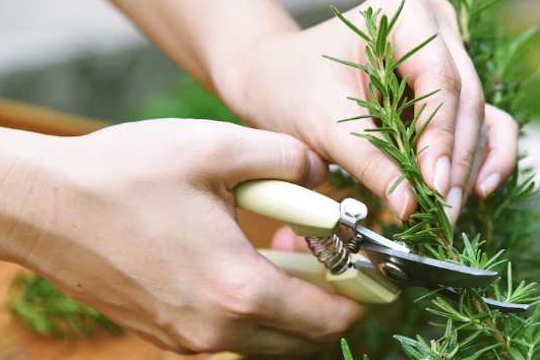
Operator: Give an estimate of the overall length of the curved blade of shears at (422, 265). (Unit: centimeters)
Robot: 5.3 centimeters
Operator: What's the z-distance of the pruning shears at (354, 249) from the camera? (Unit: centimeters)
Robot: 53.4 centimeters
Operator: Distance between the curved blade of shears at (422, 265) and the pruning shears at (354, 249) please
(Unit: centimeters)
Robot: 4.9 centimeters
